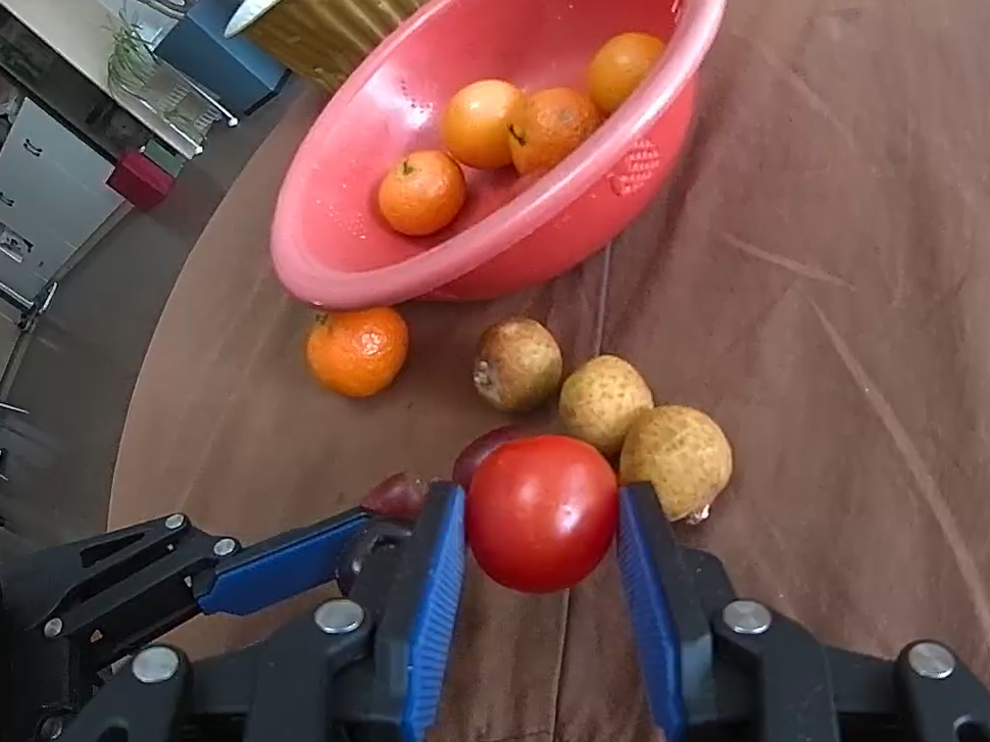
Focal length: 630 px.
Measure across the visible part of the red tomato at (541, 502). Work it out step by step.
Real size ≈ 3.1 cm
Edges: (541, 435), (541, 593)
Apparent size = 593 − 435 = 158 px
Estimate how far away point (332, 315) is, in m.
0.22
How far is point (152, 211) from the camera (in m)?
2.69
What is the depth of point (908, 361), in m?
0.14
